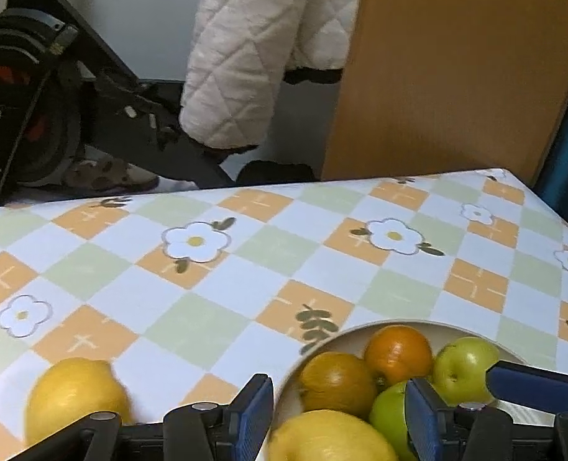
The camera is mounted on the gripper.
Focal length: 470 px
Could you estimate how far the spot at (x=89, y=272) is from the camera, in inches? Answer in a sentence.
Answer: Seen from the camera, the spot at (x=89, y=272) lies at a depth of 13 inches.
In this picture, how far from the camera is the spot at (x=286, y=77), in inches? Answer in a sentence.
Answer: Measured from the camera, the spot at (x=286, y=77) is 32 inches away.
The spot at (x=150, y=143) is how far from the camera, in inches? Answer in a sentence.
Answer: Relative to the camera, the spot at (x=150, y=143) sits at a depth of 41 inches.
Find the distance between the spot at (x=315, y=205) and the camera. Measure in inches. Answer in a sentence.
Answer: The range from the camera to the spot at (x=315, y=205) is 18 inches.
Along the viewing direction, how far away is the spot at (x=180, y=56), in inches? Answer in a sentence.
Answer: The spot at (x=180, y=56) lies at roughly 48 inches from the camera.
Can you estimate how far the spot at (x=180, y=56) is from the spot at (x=297, y=158), in inches? Answer in a sentence.
Answer: The actual distance between the spot at (x=297, y=158) and the spot at (x=180, y=56) is close to 17 inches.
What's the length of the vector from the spot at (x=286, y=77) to the spot at (x=373, y=410), in inches? Answer in a sentence.
Answer: The vector from the spot at (x=286, y=77) to the spot at (x=373, y=410) has a length of 27 inches.
